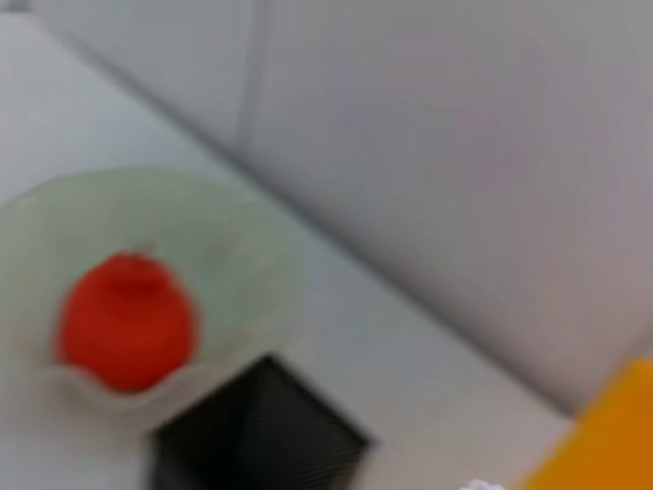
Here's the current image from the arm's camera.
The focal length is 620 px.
How far is the pen holder at (x=260, y=440) from where the picture was taken? Tell me briefly.
Answer:
That's 33.3 centimetres.
Which is farther out, the orange at (x=126, y=322) or pixel (x=111, y=157)? Tell me briefly.
Answer:
It's pixel (x=111, y=157).
How far from the camera would you say the plate at (x=236, y=256) is? Tell me briefly.
Answer:
The plate at (x=236, y=256) sits about 49.2 centimetres away.
Pixel (x=292, y=155) and pixel (x=613, y=282): which is further from the camera? Tell me briefly.
Answer:
Pixel (x=292, y=155) lies farther out.
pixel (x=23, y=266) vs pixel (x=438, y=240), which is further away
Tell me briefly.
Answer:
Pixel (x=438, y=240), by depth.
I want to know how far pixel (x=281, y=205) is from the camera. Tell me briefly.
Answer:
54.4 centimetres, roughly.
Can you estimate how far the orange at (x=126, y=322) is from the plate at (x=236, y=256)? Tell me briefly.
Answer:
They're about 12.7 centimetres apart.
